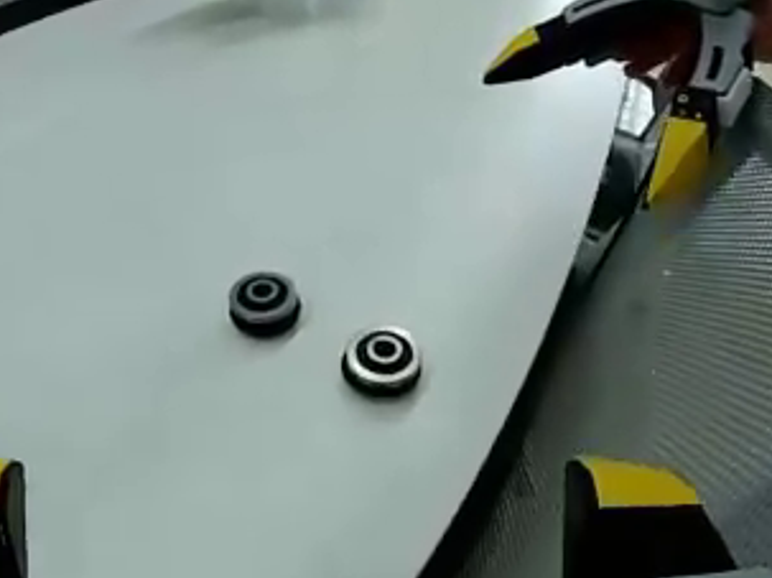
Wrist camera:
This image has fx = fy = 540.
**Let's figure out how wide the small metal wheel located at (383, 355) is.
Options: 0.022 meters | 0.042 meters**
0.042 meters

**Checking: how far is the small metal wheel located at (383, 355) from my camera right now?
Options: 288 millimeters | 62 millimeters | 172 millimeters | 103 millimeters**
288 millimeters

